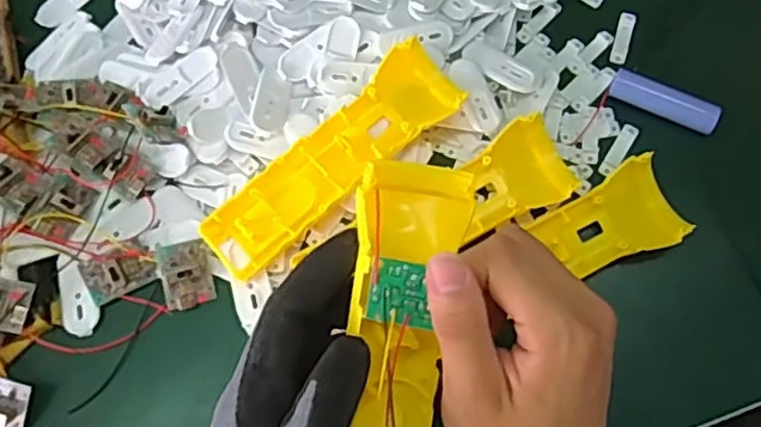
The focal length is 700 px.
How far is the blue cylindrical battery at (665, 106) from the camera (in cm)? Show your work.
Edges: (612, 81), (718, 123)
True size ≈ 7.0 cm
Size in the image = √((718 − 612)² + (123 − 81)²) = 114 px
Depth = focal length × true size / size in the image = 700 × 7.0 / 114 = 43.0 cm
